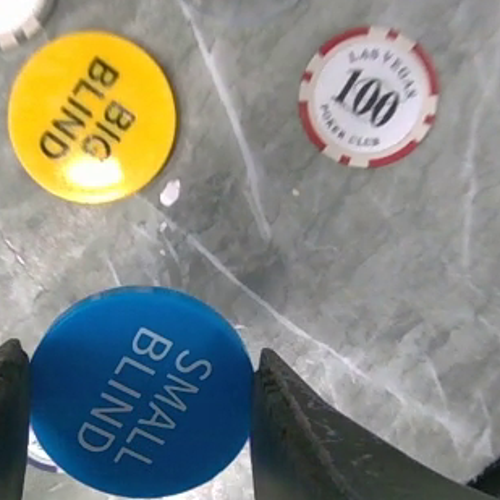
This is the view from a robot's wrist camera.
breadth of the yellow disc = 2 inches.
